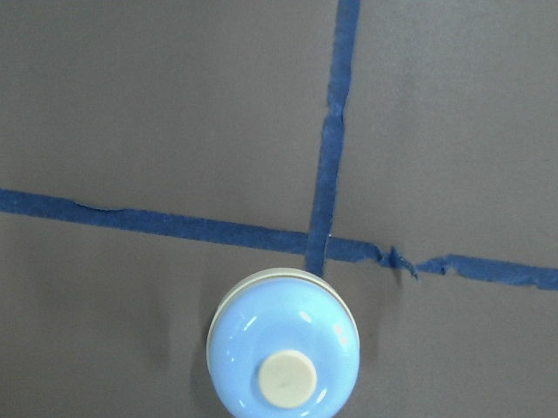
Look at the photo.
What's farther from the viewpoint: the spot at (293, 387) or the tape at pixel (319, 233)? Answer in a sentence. That's the tape at pixel (319, 233).
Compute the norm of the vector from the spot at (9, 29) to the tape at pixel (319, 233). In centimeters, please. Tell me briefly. Straight line: 16.6 cm.
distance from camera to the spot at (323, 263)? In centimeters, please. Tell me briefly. Looks like 18.2 cm.
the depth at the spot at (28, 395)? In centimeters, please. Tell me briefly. 17.8 cm from the camera.
